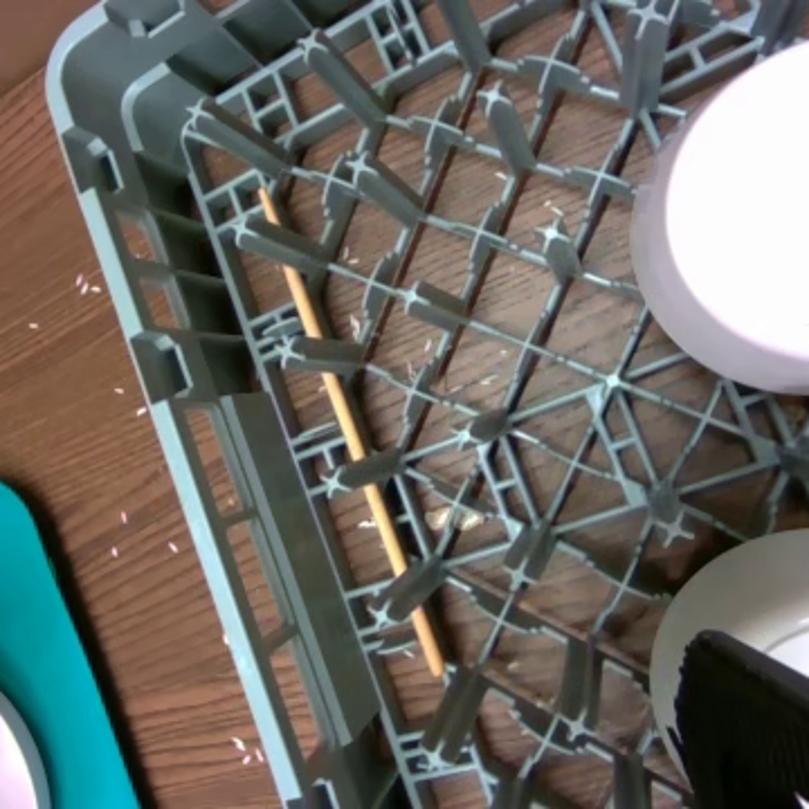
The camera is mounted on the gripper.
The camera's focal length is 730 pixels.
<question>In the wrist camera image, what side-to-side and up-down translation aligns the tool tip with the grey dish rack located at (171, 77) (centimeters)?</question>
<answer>left by 7.6cm; up by 6.8cm</answer>
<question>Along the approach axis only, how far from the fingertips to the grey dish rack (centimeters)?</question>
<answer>30.2cm</answer>
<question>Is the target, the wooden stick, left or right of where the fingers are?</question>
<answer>right</answer>
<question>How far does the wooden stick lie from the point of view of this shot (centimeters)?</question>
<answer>32.9cm</answer>
